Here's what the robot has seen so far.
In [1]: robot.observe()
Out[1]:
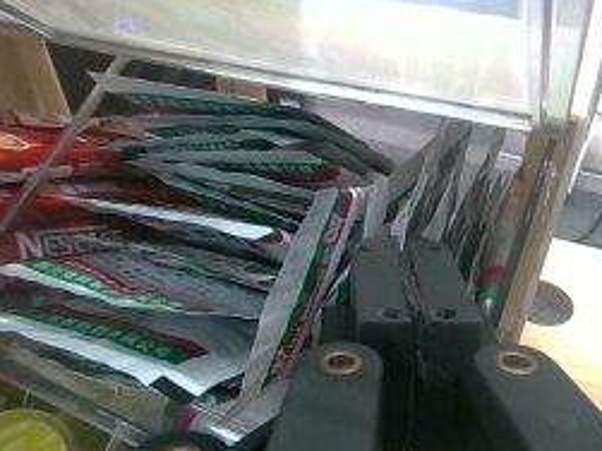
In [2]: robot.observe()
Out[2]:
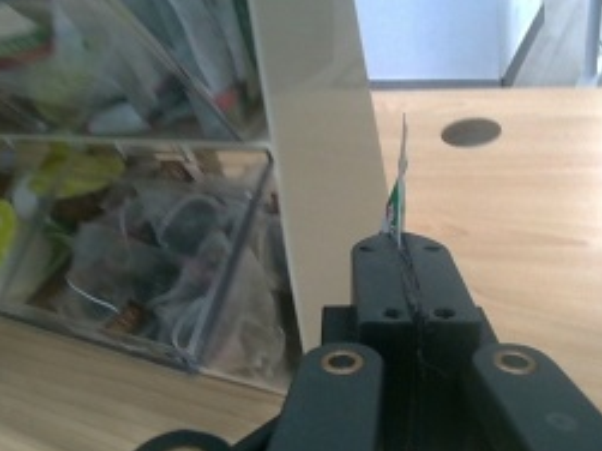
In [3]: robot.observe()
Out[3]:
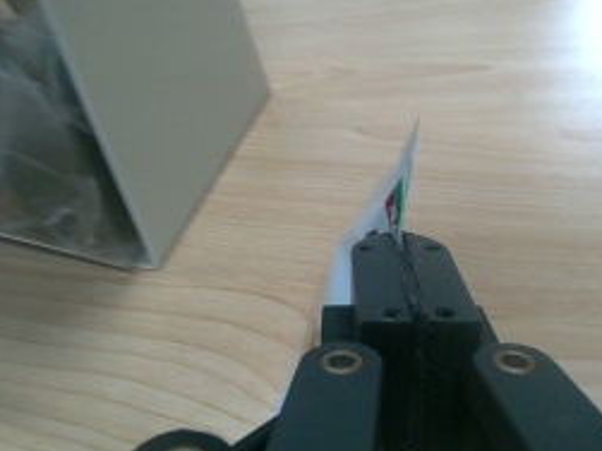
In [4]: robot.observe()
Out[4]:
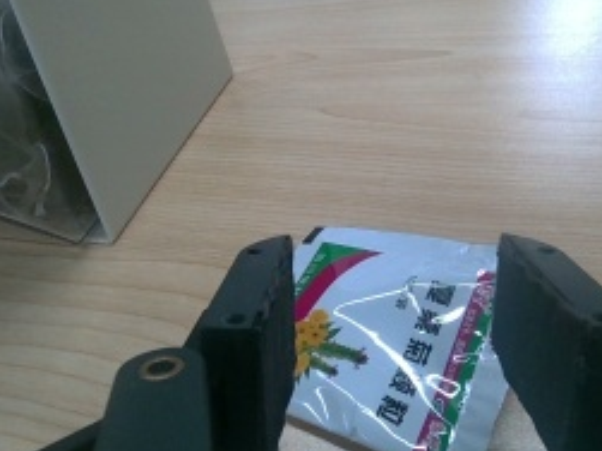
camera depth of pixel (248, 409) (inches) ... 3.0
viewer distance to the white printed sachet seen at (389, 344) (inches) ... 5.7
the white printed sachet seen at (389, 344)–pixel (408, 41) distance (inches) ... 7.6
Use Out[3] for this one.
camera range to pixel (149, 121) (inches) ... 8.4
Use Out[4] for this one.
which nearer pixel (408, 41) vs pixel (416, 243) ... pixel (416, 243)
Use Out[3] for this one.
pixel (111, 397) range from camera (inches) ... 7.3
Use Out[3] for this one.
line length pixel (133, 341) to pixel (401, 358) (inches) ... 5.7
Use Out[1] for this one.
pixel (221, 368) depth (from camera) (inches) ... 5.0
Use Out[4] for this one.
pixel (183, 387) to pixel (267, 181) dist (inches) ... 6.4
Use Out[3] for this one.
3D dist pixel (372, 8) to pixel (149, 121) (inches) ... 7.4
